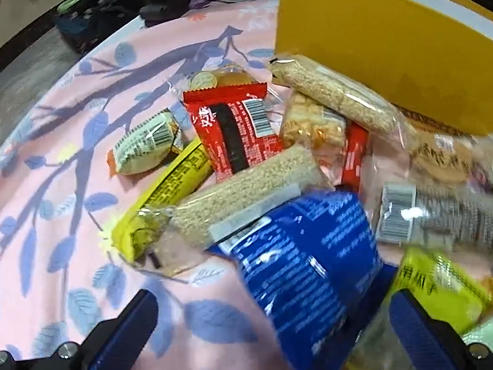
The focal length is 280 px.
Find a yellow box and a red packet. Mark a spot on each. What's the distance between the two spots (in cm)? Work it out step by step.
Yellow box: at (445, 59), depth ≈ 17.2 cm
Red packet: at (230, 121), depth ≈ 17.4 cm
Difference across the image ≈ 17.8 cm
Depth difference = 17.4 - 17.2 = 0.2 cm
Total distance = sqrt(difference across the image^2 + depth difference^2) = sqrt(17.8^2 + 0.2^2) = 17.8 cm
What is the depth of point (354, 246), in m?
0.138
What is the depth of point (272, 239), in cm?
14.3
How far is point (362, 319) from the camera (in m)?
0.139
